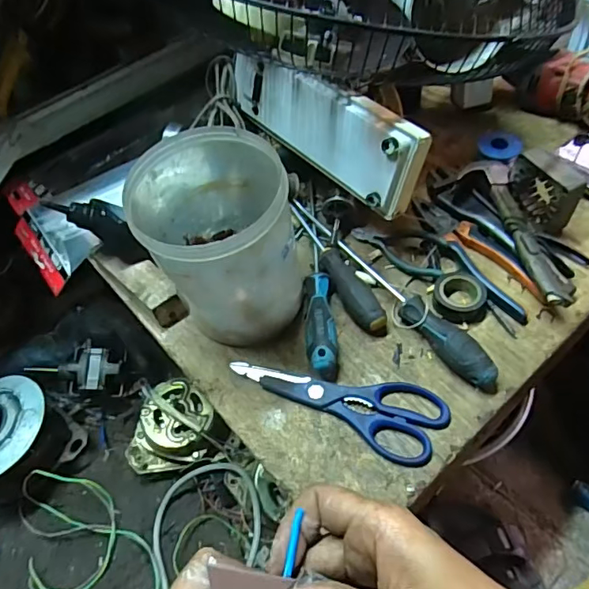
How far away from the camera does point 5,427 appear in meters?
0.717

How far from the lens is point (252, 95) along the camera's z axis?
2.053 feet

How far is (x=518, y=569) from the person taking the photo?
2.112 ft

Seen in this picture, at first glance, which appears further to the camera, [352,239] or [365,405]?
[352,239]

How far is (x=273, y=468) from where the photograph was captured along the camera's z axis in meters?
0.461

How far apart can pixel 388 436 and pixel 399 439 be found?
0.034 feet

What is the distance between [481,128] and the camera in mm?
696

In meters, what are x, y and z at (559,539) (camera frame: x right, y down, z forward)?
(0.359, 0.332, 0.687)

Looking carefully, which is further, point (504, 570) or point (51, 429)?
point (51, 429)

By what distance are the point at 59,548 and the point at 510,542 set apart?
0.625 m

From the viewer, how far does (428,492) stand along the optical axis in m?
0.749

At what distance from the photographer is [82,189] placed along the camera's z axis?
0.613 metres

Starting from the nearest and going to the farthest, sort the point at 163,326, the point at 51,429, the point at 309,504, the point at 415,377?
1. the point at 309,504
2. the point at 415,377
3. the point at 163,326
4. the point at 51,429

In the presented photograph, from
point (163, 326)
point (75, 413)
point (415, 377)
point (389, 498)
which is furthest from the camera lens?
point (75, 413)

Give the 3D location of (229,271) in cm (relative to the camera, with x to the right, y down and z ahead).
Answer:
(-5.2, -1.9, 41.3)

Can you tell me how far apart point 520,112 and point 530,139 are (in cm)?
4.7

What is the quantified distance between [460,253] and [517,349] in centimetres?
11.7

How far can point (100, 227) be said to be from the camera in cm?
55.4

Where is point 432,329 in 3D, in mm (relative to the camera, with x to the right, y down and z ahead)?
(134, 34, 493)

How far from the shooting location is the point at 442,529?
673mm

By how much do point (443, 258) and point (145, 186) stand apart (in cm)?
32.6

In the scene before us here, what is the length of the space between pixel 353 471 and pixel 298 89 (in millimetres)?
403

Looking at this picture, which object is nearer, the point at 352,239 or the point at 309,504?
the point at 309,504
